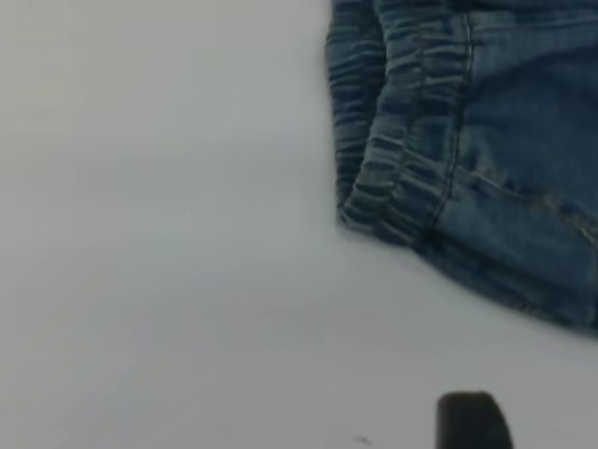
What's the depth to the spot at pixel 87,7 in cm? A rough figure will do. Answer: 48
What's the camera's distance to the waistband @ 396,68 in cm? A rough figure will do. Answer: 44
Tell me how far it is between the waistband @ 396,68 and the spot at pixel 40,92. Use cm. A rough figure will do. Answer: 17
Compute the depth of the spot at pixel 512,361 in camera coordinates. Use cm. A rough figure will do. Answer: 42
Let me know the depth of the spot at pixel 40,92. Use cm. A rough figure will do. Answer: 46
